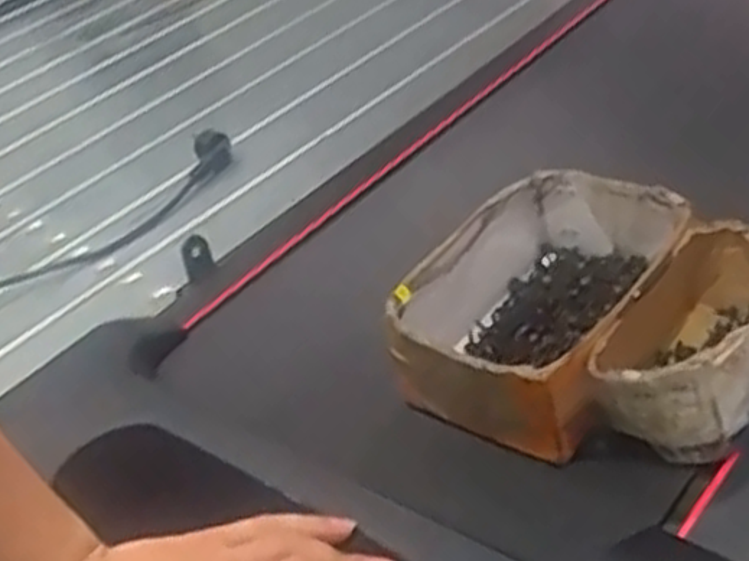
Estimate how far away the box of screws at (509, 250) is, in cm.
62.6
